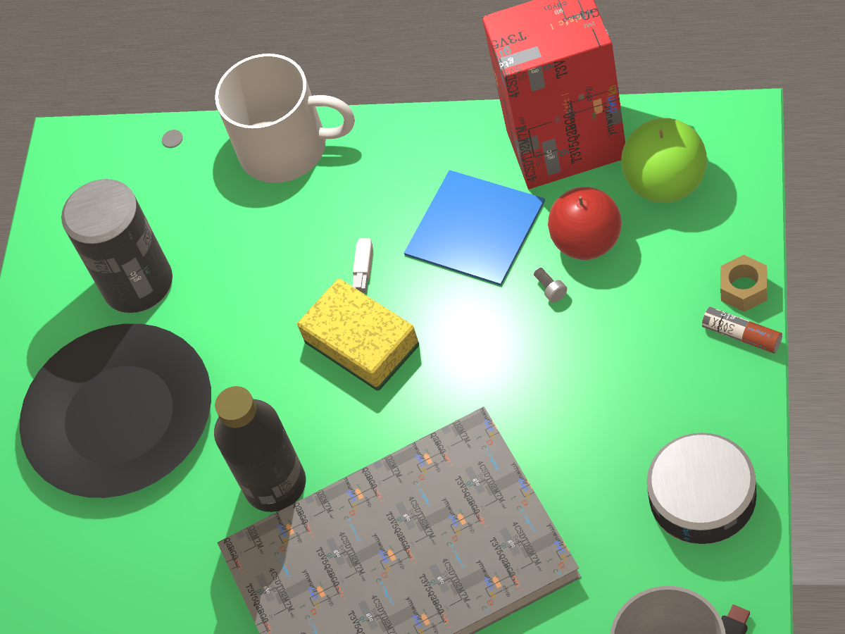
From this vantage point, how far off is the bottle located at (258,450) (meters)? Roughly 1.55 meters from the viewpoint.
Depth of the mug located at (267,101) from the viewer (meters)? 1.83 meters from the camera.
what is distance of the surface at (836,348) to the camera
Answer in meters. 2.61 meters from the camera.
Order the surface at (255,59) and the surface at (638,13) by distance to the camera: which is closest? That's the surface at (255,59).
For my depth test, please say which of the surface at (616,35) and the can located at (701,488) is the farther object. The surface at (616,35), it's more distant.
